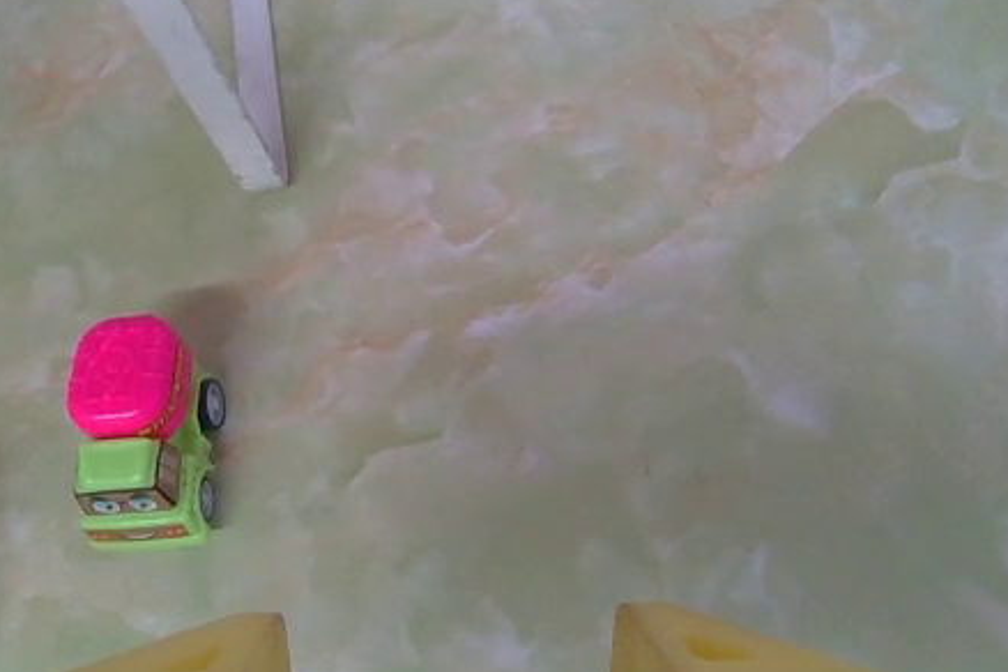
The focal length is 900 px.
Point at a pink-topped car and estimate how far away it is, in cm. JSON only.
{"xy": [141, 426], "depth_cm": 20.1}
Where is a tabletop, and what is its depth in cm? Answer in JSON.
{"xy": [728, 93], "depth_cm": 25.3}
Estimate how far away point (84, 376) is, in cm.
20.5
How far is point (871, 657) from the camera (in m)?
0.194
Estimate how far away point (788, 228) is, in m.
0.235
